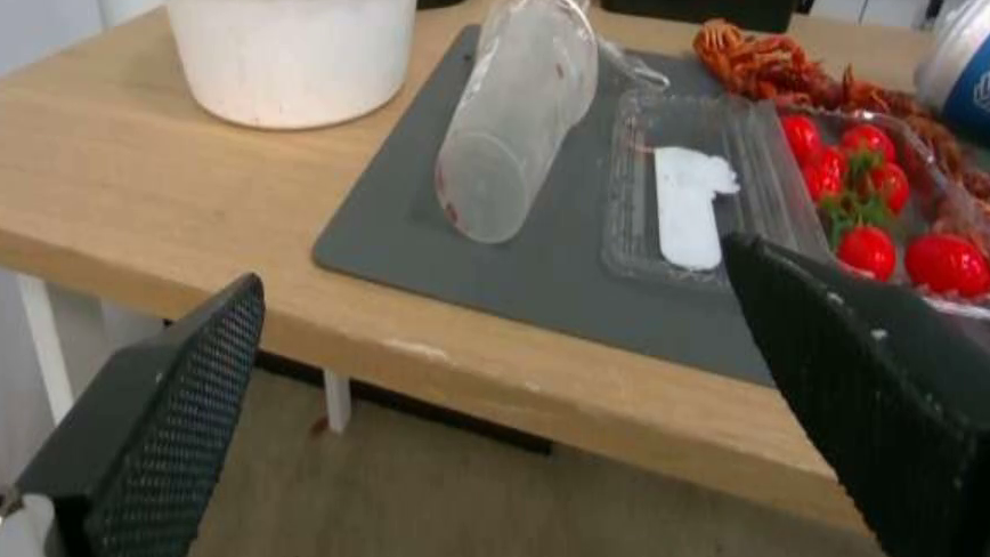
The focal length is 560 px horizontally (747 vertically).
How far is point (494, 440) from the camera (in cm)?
121.6
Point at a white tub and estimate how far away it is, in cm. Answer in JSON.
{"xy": [290, 2], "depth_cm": 36.8}
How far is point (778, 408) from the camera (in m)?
0.25
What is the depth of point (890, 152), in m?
0.38
